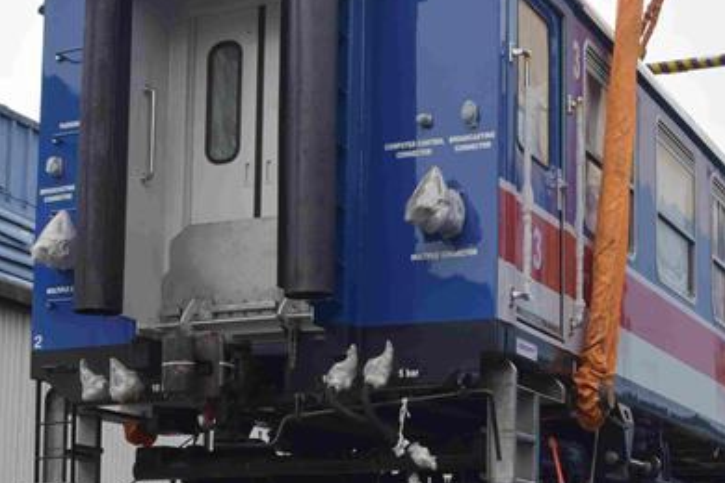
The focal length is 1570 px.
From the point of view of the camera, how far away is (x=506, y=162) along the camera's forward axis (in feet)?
25.3

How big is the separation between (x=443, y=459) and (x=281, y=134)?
1.83 m

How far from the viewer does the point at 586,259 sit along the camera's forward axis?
861 centimetres

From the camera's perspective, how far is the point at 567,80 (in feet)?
27.9

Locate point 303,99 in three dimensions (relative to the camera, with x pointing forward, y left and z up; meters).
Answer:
(7.60, 0.27, 0.67)

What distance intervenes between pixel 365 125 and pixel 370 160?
0.18 m

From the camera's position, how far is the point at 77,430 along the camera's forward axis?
8.92 meters

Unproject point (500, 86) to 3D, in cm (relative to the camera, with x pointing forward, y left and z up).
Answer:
(771, -68, 76)

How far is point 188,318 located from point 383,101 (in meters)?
1.48

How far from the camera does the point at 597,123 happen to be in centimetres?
889

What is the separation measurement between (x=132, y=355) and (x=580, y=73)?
113 inches

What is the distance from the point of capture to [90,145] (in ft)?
26.6

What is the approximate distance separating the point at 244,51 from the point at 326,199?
1.30 metres

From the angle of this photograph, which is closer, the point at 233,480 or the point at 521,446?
the point at 521,446

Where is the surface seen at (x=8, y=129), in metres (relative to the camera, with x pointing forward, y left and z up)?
(19.42, 4.21, 1.32)

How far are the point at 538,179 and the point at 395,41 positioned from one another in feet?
3.29

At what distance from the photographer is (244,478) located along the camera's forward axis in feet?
30.0

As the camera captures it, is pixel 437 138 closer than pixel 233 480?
Yes

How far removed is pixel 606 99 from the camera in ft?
29.3

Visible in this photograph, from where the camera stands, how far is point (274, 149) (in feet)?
27.2
